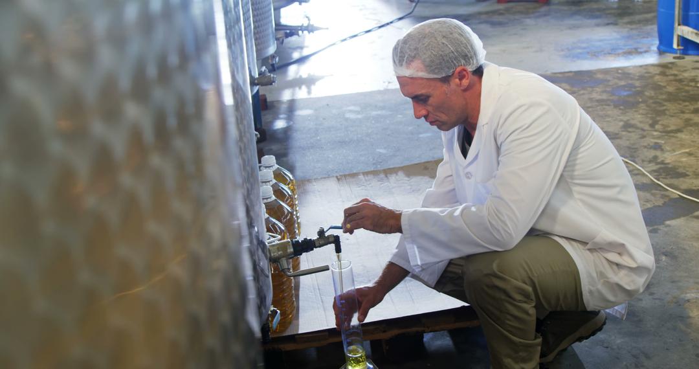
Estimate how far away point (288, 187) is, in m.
2.904
